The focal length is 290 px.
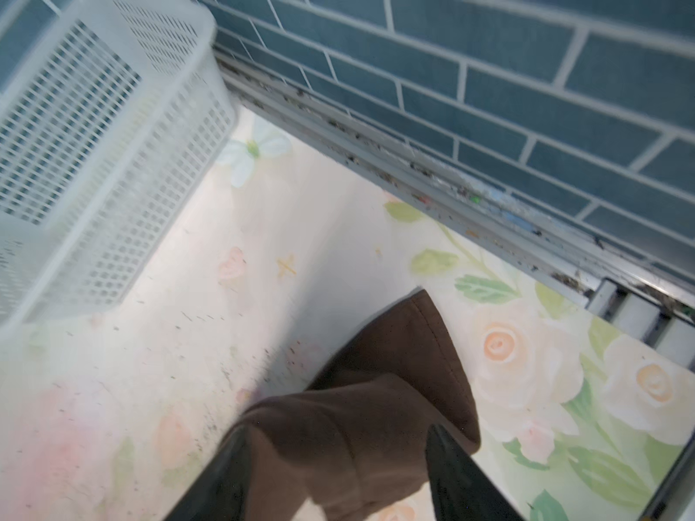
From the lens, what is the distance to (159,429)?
0.291 m

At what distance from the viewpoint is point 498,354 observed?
240mm

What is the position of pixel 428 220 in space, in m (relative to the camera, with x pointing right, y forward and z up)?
(0.076, 0.285, 0.035)

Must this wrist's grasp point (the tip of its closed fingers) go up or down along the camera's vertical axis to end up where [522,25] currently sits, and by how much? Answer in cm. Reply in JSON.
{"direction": "up", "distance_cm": 17.7}

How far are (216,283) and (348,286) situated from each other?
0.499 feet

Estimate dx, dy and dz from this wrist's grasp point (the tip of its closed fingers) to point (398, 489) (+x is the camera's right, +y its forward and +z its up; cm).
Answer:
(4.3, 12.3, -10.6)

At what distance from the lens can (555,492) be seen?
0.682 ft

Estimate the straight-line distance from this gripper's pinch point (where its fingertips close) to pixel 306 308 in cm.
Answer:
19.9

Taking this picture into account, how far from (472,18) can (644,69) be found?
9.3 cm

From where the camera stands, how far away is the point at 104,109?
1.337 ft

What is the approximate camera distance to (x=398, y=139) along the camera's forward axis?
1.217ft

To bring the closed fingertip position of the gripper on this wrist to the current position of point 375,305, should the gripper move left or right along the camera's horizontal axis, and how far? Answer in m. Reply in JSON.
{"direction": "right", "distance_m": 0.031}

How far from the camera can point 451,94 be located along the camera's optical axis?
253 mm

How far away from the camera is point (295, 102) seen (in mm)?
401

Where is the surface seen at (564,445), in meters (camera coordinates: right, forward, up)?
(0.154, 0.214, -0.124)

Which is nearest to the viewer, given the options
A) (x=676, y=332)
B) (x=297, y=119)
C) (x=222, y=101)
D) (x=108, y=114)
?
(x=676, y=332)

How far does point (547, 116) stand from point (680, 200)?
0.098 m

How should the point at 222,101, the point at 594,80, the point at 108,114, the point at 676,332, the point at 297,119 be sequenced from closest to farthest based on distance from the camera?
the point at 594,80
the point at 676,332
the point at 222,101
the point at 297,119
the point at 108,114

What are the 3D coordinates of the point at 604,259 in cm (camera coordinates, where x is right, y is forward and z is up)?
(23.6, 28.4, 0.1)

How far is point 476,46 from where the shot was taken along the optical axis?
0.202 meters

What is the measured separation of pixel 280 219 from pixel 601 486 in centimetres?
33.1

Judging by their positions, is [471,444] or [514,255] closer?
[471,444]

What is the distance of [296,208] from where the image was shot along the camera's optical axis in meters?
0.323

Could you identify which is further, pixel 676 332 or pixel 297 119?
pixel 297 119

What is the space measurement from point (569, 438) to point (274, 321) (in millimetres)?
252

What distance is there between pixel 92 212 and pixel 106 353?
0.589ft

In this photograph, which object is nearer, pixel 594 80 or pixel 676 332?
pixel 594 80
